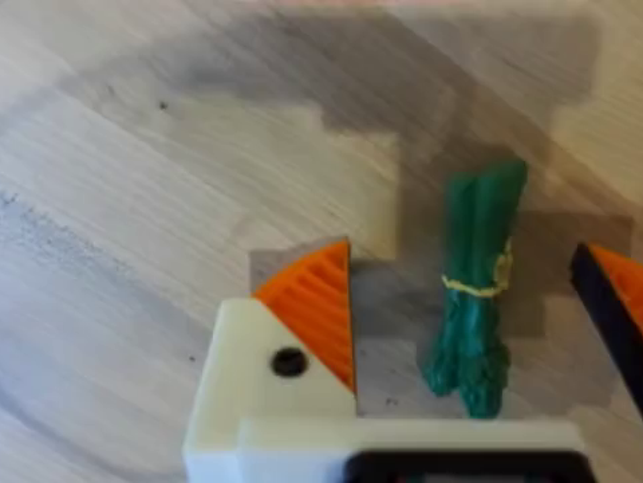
1. how far between the vegetable at pixel x=473, y=334 and the spot at x=359, y=62
Roughly is fine. Tell me briefly.
Roughly 111 mm.
2. Quick one: depth of the vegetable at pixel x=473, y=334? Roughly is fine. Tell me briefly.
Somewhere near 182 mm.
3. Judging from the image, how far is the spot at x=35, y=271 from the spot at x=86, y=450? Roughly is fine. Tell me briefly.
Around 85 mm.
4. How far into the scene is the spot at x=86, y=450, counting from the camera? Roughly is fine. Tell me briefly.
Looks like 226 mm.
